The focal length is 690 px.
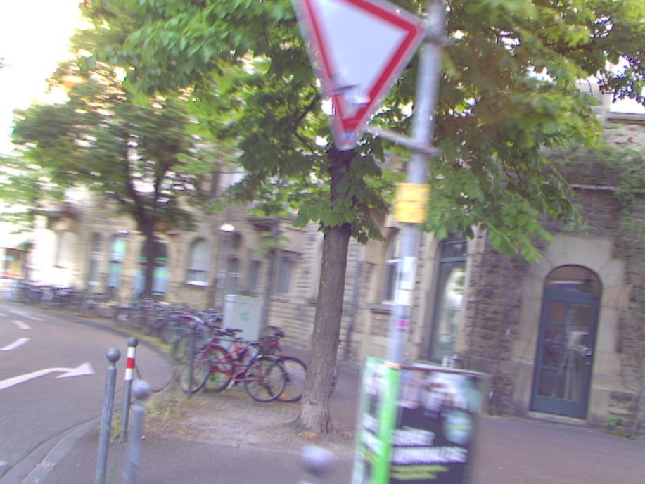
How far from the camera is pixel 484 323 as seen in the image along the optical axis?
1246 cm

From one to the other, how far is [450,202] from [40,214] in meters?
32.0

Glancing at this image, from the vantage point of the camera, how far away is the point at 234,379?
10324 mm

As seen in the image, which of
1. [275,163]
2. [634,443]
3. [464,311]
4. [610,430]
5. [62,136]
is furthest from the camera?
[62,136]

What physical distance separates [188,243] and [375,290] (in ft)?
48.7

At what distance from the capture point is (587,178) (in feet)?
40.3

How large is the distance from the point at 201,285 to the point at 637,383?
2168cm

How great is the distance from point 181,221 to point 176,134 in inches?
199

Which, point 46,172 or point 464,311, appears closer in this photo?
point 464,311

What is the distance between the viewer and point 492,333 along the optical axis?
40.6ft

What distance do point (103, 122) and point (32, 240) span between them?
13.4 m

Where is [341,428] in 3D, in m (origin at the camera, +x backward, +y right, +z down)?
(-8.58, 0.24, 2.26)

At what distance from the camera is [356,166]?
24.8 ft

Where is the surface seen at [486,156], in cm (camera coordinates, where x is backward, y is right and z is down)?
(-660, 155, -77)

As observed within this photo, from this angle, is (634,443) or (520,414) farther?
(520,414)

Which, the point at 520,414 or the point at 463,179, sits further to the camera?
the point at 520,414

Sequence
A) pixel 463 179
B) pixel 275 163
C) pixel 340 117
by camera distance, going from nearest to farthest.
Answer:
pixel 340 117
pixel 463 179
pixel 275 163

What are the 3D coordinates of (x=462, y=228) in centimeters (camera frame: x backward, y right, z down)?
(-612, 123, -10)

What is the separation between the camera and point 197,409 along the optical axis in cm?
876

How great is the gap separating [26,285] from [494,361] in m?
25.8

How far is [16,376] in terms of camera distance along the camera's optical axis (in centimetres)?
998

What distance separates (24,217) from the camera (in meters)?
35.7

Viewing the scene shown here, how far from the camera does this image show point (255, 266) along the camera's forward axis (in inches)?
1102
